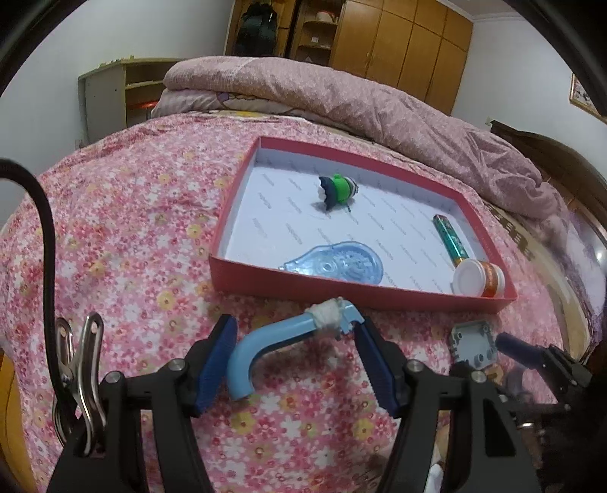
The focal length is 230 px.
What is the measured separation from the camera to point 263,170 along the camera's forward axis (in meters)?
0.233

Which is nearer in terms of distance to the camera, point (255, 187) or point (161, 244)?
point (161, 244)

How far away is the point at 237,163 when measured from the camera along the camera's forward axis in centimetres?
23.2

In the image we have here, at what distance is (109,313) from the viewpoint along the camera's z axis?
11.7 centimetres

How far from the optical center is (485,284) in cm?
14.3

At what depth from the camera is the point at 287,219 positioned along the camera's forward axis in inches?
7.54

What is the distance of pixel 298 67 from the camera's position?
1.872 ft

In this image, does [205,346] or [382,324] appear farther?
[382,324]

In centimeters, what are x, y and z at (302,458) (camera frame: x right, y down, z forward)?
(0.4, 10.6, 9.0)

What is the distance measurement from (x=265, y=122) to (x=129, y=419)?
493 mm

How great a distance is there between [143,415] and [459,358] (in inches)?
8.56

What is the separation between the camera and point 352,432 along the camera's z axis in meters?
0.103

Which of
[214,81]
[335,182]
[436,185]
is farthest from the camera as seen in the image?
[214,81]

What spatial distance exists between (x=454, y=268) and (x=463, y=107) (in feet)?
9.982

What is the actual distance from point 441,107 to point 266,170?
3.163 meters

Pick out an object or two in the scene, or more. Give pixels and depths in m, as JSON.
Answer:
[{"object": "folded quilt", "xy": [341, 95], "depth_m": 0.555}, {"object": "floral bedspread", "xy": [125, 243], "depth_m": 0.150}, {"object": "red box", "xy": [341, 290], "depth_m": 0.132}, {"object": "grey plate", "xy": [474, 346], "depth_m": 0.143}]

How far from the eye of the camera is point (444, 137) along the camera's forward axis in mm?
549

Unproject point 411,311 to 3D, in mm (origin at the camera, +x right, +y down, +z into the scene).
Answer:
(90, 40, 160)
